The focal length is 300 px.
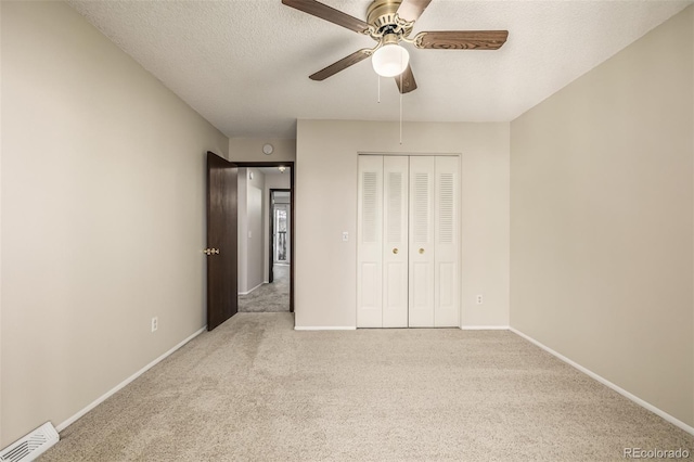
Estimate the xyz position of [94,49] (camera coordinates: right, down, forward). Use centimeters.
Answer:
(-161, -116, 192)

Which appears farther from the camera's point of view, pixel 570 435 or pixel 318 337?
pixel 318 337

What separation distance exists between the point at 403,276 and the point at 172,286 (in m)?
2.42

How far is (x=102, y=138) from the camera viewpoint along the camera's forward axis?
198 cm

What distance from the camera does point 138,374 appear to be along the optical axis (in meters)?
2.33

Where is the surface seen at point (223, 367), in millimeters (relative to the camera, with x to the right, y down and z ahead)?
(-1024, 1132, 2508)

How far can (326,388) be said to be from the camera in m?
2.17

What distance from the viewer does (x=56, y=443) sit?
160cm

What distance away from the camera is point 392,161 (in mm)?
3578

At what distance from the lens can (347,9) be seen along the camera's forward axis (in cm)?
176

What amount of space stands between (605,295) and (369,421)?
198 centimetres

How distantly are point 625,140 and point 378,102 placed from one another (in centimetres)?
196

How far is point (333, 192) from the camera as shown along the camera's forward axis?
349 cm

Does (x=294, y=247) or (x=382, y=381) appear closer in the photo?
(x=382, y=381)

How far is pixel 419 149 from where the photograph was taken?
11.6 feet

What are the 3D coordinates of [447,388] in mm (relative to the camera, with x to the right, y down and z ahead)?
(725, 1141, 2180)

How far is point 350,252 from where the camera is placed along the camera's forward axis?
3512mm

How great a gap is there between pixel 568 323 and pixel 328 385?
7.00 ft

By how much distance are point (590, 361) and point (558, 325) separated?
0.39 m

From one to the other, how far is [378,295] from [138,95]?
296cm

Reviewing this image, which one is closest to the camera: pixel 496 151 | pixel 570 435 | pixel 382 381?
pixel 570 435

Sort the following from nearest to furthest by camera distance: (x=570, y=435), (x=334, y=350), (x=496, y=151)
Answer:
(x=570, y=435) → (x=334, y=350) → (x=496, y=151)
